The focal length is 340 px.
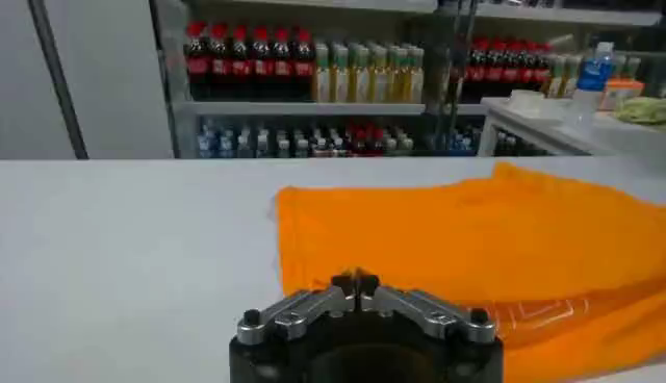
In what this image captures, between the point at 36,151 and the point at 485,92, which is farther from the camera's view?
the point at 36,151

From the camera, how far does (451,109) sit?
1.26m

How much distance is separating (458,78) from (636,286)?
1.03m

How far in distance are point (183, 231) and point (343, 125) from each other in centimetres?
116.3

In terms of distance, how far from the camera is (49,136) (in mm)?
1716

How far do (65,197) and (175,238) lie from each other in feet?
0.64

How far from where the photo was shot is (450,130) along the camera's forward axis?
1301 millimetres

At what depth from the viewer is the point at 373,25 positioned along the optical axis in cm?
150.4

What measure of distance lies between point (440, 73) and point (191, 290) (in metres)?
1.18

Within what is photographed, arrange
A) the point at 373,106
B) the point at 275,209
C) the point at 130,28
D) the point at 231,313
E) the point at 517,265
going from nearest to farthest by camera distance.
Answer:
the point at 231,313 < the point at 517,265 < the point at 275,209 < the point at 373,106 < the point at 130,28

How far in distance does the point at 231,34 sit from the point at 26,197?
0.93 meters

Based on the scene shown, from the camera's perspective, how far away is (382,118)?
152.8 cm

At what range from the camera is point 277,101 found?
1226 millimetres

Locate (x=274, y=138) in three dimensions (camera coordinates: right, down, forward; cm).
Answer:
(-24.6, -23.3, 140.8)

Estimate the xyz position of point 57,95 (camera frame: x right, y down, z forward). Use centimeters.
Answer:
(-132.9, -48.4, 163.8)

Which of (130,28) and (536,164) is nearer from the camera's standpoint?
(536,164)

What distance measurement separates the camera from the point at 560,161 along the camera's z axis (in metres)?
0.65

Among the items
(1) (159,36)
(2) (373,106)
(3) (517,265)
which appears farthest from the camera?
(2) (373,106)

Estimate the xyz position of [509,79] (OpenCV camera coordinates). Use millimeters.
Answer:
(710, -471, 1383)

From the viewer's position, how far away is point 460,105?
130.6cm

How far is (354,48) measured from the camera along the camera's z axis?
1268mm

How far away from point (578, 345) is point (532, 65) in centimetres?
143.3

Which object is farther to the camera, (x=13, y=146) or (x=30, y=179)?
(x=13, y=146)
